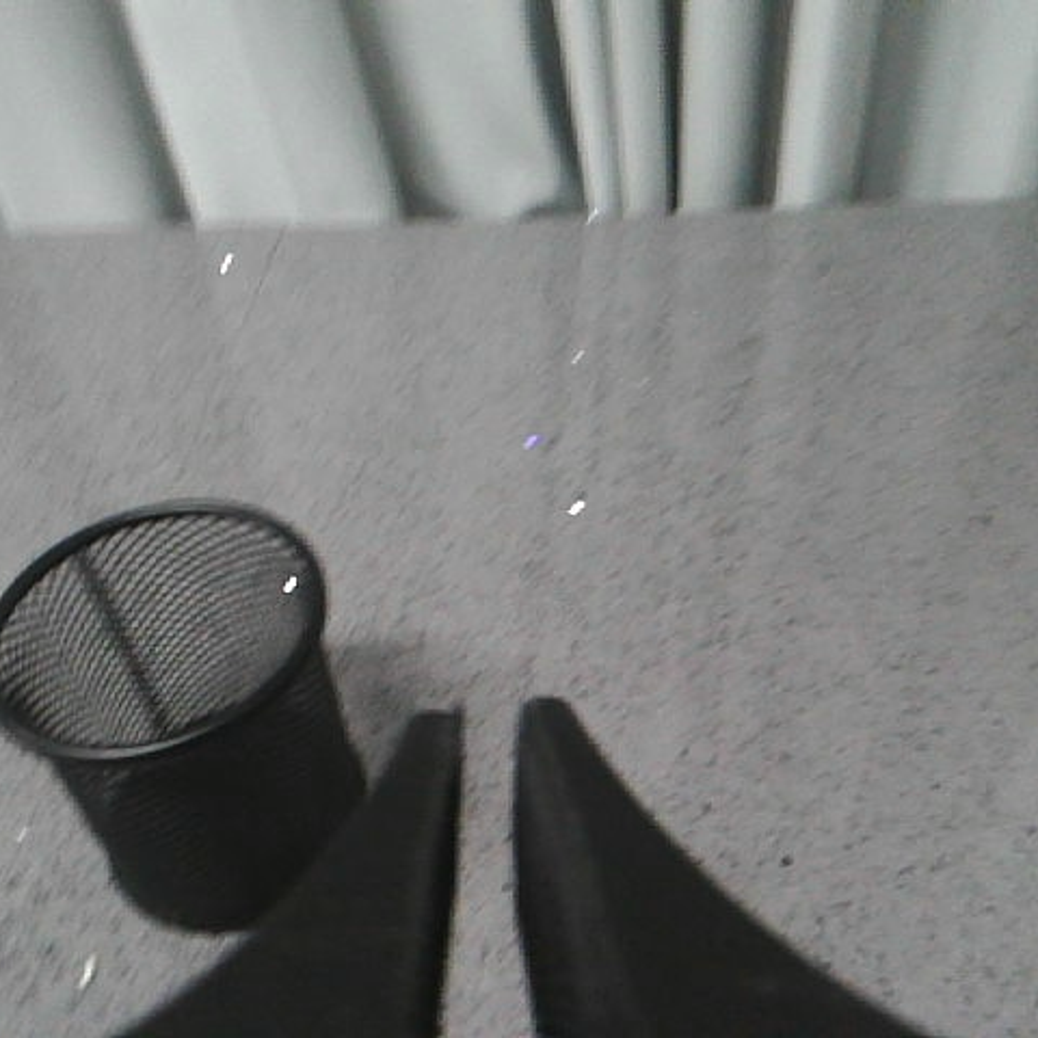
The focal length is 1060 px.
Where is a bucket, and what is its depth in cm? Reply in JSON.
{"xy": [165, 690], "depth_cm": 34.8}
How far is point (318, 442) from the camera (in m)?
0.48
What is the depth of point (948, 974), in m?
0.29
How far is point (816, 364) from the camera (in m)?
0.50
